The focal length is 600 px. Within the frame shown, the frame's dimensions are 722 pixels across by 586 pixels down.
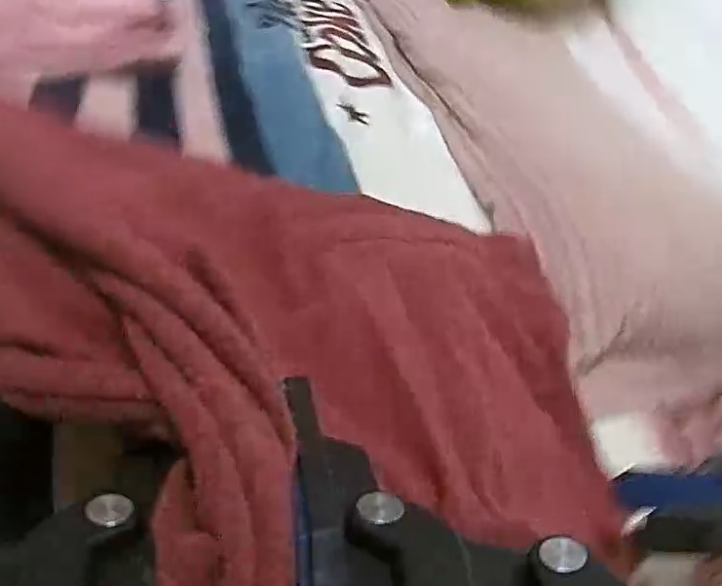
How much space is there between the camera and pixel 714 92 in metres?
0.699

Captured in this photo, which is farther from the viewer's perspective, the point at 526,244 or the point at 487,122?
the point at 487,122

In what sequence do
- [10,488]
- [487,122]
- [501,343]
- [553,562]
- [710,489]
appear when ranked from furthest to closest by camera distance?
[487,122] → [501,343] → [710,489] → [10,488] → [553,562]

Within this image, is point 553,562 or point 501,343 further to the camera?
point 501,343

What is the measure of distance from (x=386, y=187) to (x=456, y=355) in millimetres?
186

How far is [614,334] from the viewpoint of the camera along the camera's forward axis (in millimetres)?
377

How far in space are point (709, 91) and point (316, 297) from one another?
73.4cm

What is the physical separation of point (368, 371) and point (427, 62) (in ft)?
1.462

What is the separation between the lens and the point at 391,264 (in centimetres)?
31.8

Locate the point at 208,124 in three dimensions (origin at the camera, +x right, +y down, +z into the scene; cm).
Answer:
(-10.1, -11.3, 38.1)

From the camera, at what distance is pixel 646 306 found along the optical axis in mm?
387

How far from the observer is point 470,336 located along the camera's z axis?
1.022 feet

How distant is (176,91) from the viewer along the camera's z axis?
393mm

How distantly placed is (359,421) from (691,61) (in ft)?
2.584

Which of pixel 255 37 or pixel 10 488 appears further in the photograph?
pixel 255 37

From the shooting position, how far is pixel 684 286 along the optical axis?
0.404m

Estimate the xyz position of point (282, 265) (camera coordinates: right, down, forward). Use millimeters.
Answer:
(-35, -12, 265)

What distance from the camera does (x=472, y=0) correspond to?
0.702 meters

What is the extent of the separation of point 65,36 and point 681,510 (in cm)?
42.8

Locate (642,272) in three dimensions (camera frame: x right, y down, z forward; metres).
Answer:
(0.202, -0.011, 0.394)

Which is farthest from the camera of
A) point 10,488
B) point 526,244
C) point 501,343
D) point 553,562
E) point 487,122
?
point 487,122

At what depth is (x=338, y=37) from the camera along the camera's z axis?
607 mm

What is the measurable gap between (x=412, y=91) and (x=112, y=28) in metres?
0.327
